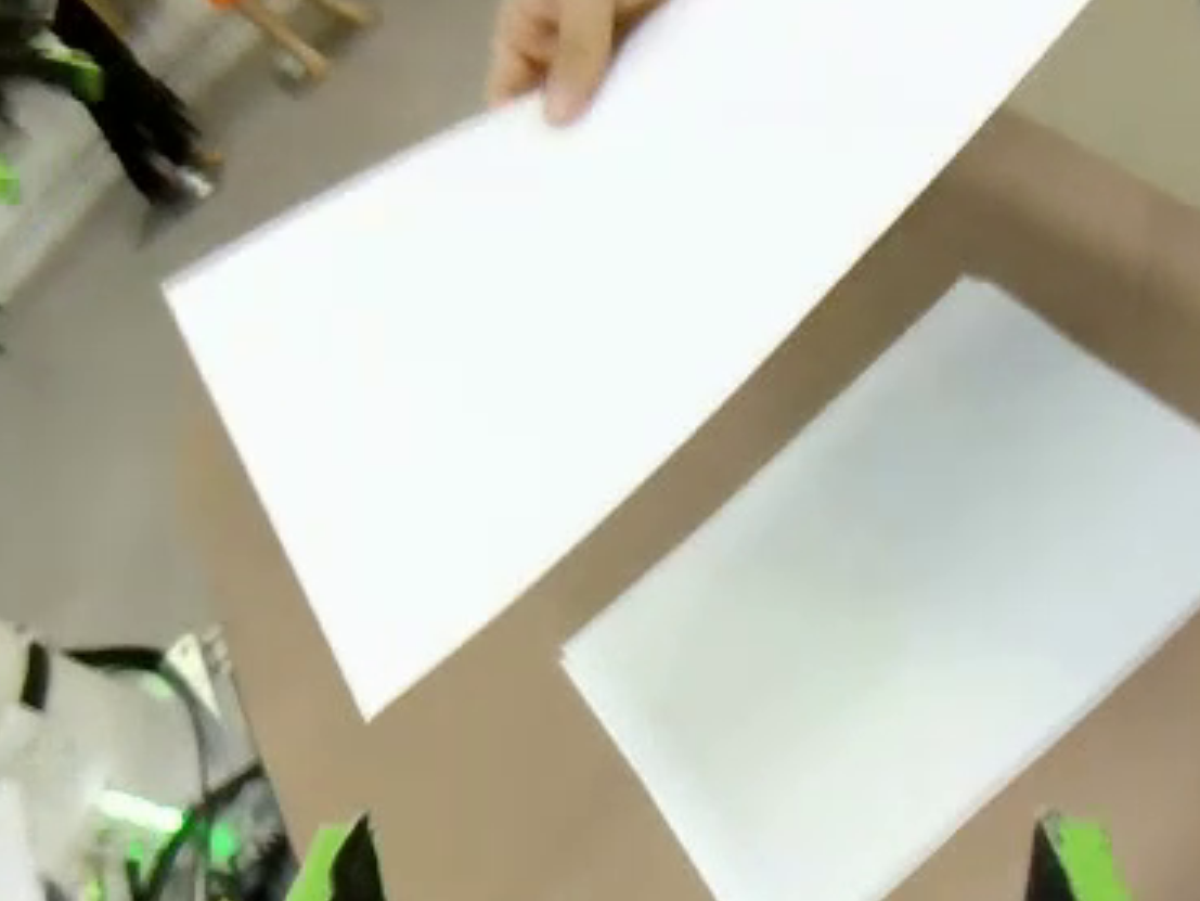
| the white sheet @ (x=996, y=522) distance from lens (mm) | 523 |
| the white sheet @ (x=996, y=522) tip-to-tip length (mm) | 295 |
